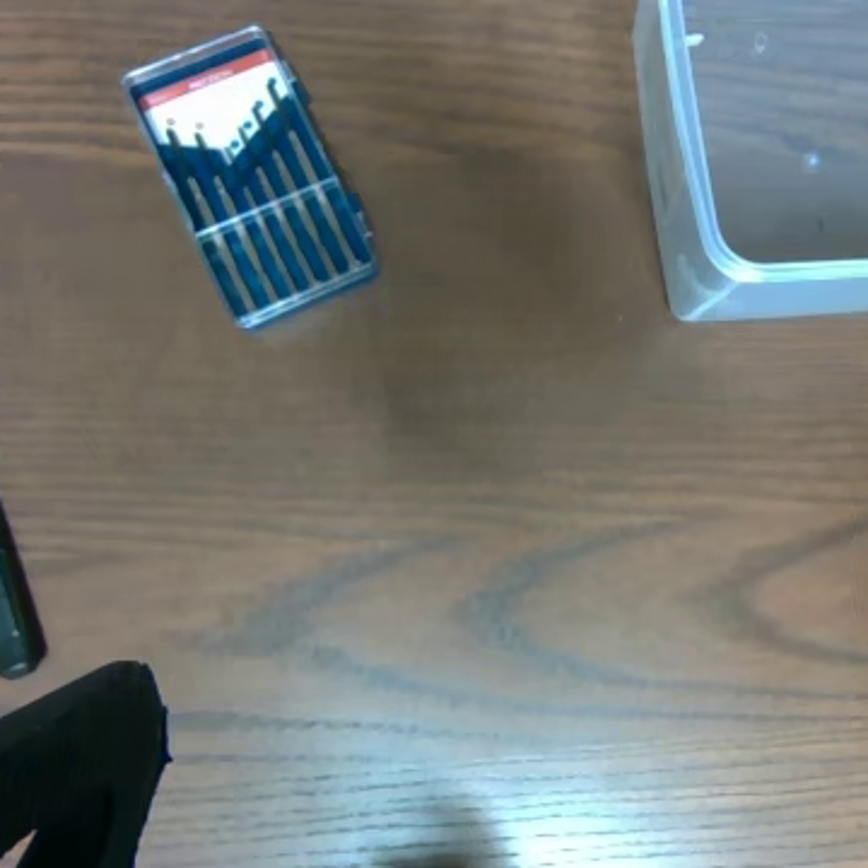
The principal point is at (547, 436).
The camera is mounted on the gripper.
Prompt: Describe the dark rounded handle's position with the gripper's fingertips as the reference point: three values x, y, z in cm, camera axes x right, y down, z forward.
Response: (-21.8, 4.9, 22.4)

